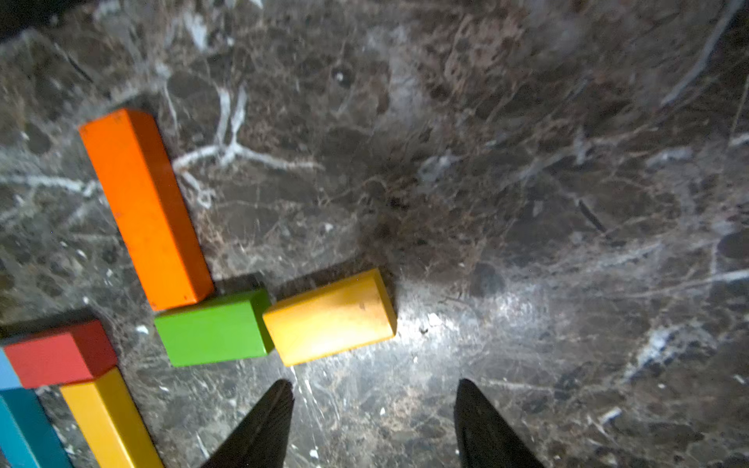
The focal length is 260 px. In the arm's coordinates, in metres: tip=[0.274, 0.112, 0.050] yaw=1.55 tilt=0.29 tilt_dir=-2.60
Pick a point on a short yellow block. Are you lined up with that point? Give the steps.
Short yellow block: at (339, 317)
Going straight down, the gripper lands at: (382, 342)
Gap right in the image ~ -0.020 m
Gap up in the image ~ 0.011 m
Image right, in the arm's axes = (cos(yaw), sin(yaw)) = (cos(1.55), sin(1.55)) = (0.021, 1.000)
Image up, in the arm's axes = (-sin(yaw), cos(yaw)) = (-1.000, 0.021)
Move = gap right * image right + gap up * image up = -0.020 * (0.021, 1.000) + 0.011 * (-1.000, 0.021) = (-0.011, -0.020) m
New position = tip + move = (0.274, 0.112) + (-0.011, -0.020) = (0.263, 0.092) m
Length of the move = sqrt((-0.011)**2 + (-0.020)**2) = 0.023 m
Lined up (within 0.02 m)? 0.023 >= 0.02, so no
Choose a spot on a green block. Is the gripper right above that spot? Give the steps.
Green block: at (214, 330)
Going straight down, the gripper lands at: (382, 342)
Gap right in the image ~ -0.087 m
Gap up in the image ~ -0.003 m
Image right, in the arm's axes = (cos(yaw), sin(yaw)) = (cos(1.55), sin(1.55)) = (0.021, 1.000)
Image up, in the arm's axes = (-sin(yaw), cos(yaw)) = (-1.000, 0.021)
Move = gap right * image right + gap up * image up = -0.087 * (0.021, 1.000) + (-0.003) * (-1.000, 0.021) = (0.001, -0.087) m
New position = tip + move = (0.274, 0.112) + (0.001, -0.087) = (0.275, 0.025) m
Length of the move = sqrt(0.001**2 + (-0.087)**2) = 0.087 m
Lined up (within 0.02 m)? 0.087 >= 0.02, so no
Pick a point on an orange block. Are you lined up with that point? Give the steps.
Orange block: at (123, 143)
Going straight down, the gripper lands at: (382, 342)
Gap right in the image ~ -0.121 m
Gap up in the image ~ 0.084 m
Image right, in the arm's axes = (cos(yaw), sin(yaw)) = (cos(1.55), sin(1.55)) = (0.021, 1.000)
Image up, in the arm's axes = (-sin(yaw), cos(yaw)) = (-1.000, 0.021)
Move = gap right * image right + gap up * image up = -0.121 * (0.021, 1.000) + 0.084 * (-1.000, 0.021) = (-0.087, -0.119) m
New position = tip + move = (0.274, 0.112) + (-0.087, -0.119) = (0.187, -0.007) m
Length of the move = sqrt((-0.087)**2 + (-0.119)**2) = 0.147 m
Lined up (within 0.02 m)? 0.147 >= 0.02, so no
